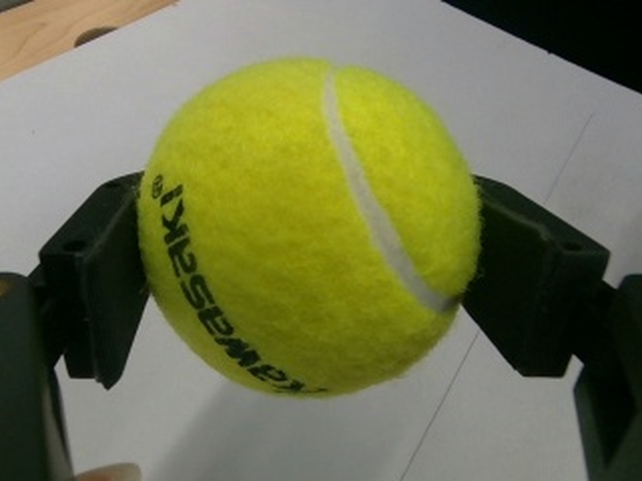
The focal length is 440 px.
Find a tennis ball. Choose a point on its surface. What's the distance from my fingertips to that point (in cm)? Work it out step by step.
Where the fingertips would meet: pixel (289, 221), depth ≈ 10.8 cm
Tennis ball: pixel (309, 225), depth ≈ 5.5 cm
Forward = object depth - fingertip depth = 5.5 - 10.8 = -5.3 cm
Right of the fingertips ≈ 0.0 cm
Down from the fingertips ≈ 0.3 cm
Straight-line distance = √(forward² + right² + down²) = √((-5.3)² + 0.0² + 0.3²) = 5.3 cm
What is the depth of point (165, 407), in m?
0.169
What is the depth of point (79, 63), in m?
0.286
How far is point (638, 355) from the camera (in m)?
0.060
